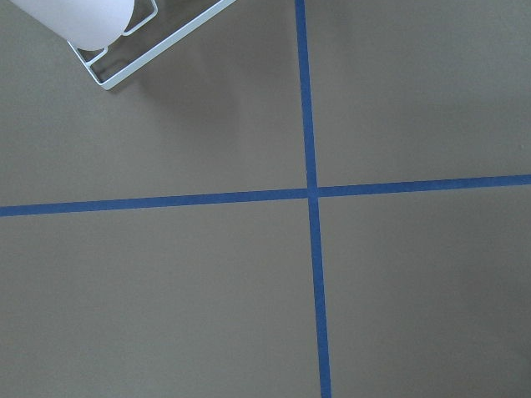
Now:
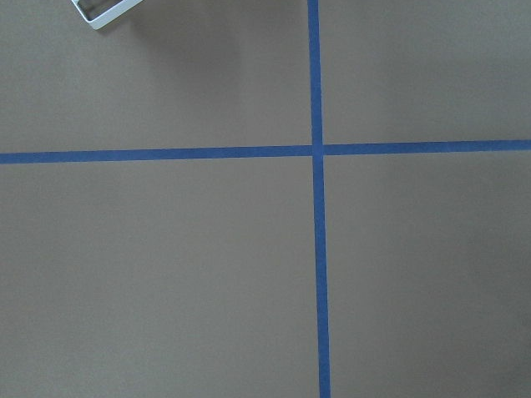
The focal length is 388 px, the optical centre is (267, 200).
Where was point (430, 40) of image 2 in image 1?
[414, 86]
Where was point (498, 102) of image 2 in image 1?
[482, 141]
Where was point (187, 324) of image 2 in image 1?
[195, 361]
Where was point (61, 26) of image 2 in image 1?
[75, 88]
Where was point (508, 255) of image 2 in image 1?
[500, 287]
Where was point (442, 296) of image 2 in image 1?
[438, 329]
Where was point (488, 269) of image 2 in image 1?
[481, 301]
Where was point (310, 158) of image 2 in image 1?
[305, 200]
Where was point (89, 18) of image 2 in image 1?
[101, 80]
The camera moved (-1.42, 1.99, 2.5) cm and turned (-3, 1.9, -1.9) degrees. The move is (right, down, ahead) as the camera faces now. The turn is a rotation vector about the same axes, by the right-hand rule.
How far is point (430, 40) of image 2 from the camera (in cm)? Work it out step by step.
In image 1: (414, 86)
Lens distortion: small
Corrected for the turn = (414, 86) rotated by (3, -1.9, 1.9) degrees = (406, 70)
Disparity in y = 70 - 40 = 30 px
Pixels from centre = 70 - 200 = -130 px
Depth = (focal length · move down - pixels from centre · move ahead) / disparity = (388 · 1.99 - (-130) · 2.5) / 30 = (772.12 - (-325)) / 30 = 1097.12 / 30 = 36.6 cm
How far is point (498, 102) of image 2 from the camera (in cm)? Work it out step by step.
In image 1: (482, 141)
Lens distortion: small
Corrected for the turn = (482, 141) rotated by (3, -1.9, 1.9) degrees = (469, 128)
Disparity in x = 469 - 498 = -29 px
Pixels from centre = 469 - 267 = 202 px
Depth = (focal length · move right - pixels from centre · move ahead) / disparity = (388 · (-1.42) - 202 · 2.5) / (-29) = (-550.96 - 505) / (-29) = -1055.96 / (-29) = 36.4 cm
